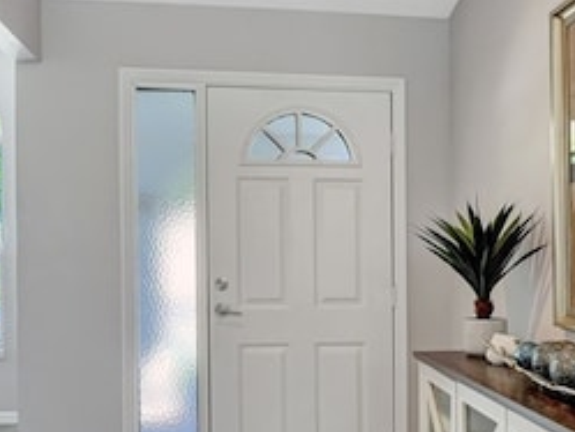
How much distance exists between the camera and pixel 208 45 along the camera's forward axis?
10.5 feet

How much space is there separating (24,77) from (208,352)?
1.45m

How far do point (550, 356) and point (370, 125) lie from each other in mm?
1815

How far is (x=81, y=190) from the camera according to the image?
3.10 m

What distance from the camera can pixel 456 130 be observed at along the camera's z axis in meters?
3.21

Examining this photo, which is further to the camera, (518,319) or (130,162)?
(130,162)

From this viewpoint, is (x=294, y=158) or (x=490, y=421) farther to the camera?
(x=294, y=158)

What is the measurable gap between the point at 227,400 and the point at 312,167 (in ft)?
3.77

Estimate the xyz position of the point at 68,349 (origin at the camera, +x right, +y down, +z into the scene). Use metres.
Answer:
(-0.96, 0.60, 3.05)

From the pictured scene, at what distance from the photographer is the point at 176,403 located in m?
3.14

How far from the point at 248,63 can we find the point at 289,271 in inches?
38.0

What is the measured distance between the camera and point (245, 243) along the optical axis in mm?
3177

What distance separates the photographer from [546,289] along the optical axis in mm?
2304

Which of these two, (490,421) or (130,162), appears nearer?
(490,421)

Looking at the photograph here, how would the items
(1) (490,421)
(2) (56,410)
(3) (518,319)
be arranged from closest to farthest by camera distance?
(1) (490,421)
(3) (518,319)
(2) (56,410)

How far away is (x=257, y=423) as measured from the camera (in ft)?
10.3

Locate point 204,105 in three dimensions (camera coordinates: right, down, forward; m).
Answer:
(-0.37, -0.49, 3.19)

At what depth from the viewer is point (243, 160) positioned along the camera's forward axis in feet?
10.5

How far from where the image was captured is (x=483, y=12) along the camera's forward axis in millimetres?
2899

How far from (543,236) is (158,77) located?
5.95 feet

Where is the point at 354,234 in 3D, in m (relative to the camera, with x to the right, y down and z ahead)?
(0.32, 0.09, 3.23)

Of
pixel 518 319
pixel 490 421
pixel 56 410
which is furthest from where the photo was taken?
pixel 56 410

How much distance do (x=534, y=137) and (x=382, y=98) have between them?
40.1 inches
